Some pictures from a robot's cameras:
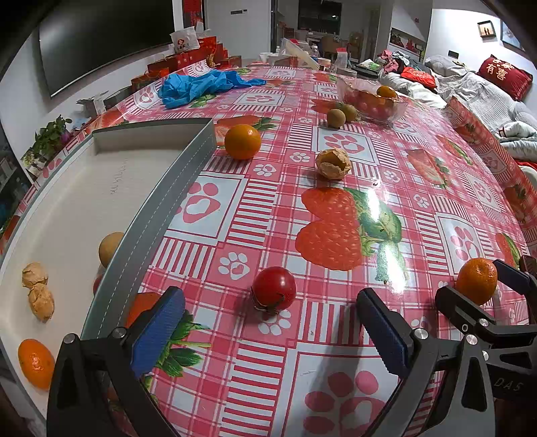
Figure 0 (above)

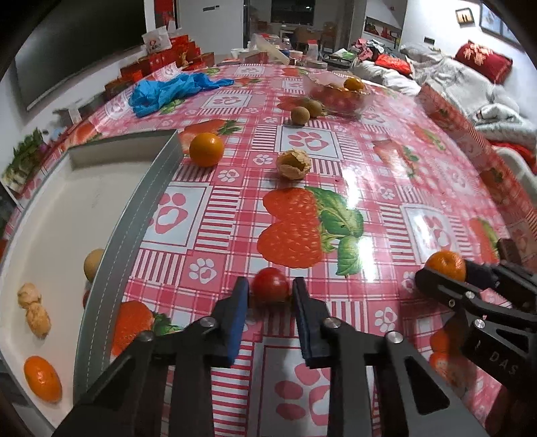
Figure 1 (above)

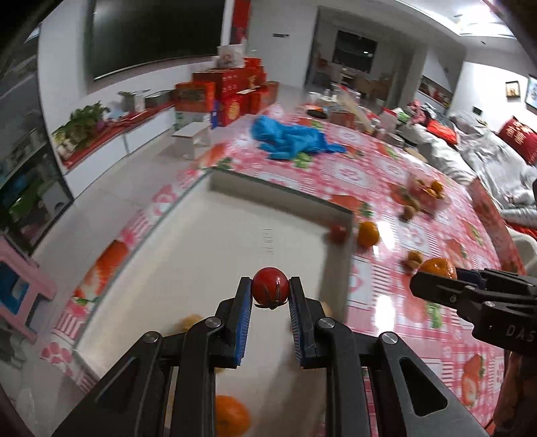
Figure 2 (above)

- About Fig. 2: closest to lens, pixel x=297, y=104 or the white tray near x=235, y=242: The white tray near x=235, y=242.
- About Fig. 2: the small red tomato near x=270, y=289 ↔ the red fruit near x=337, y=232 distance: 170 mm.
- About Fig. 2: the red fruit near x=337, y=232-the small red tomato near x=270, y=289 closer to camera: The small red tomato.
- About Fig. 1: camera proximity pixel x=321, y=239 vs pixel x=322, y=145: Pixel x=321, y=239.
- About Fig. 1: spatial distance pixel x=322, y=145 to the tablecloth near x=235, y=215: 137 mm.
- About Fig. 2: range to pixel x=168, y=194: 246 mm.
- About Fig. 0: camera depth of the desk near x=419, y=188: 175 mm.
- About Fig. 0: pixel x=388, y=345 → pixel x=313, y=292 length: 56 mm.
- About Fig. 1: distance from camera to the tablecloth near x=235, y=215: 160 mm.
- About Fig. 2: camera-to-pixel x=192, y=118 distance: 1580 mm.
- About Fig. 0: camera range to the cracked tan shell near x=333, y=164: 160 mm.
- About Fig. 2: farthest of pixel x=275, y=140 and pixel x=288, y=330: Pixel x=275, y=140.
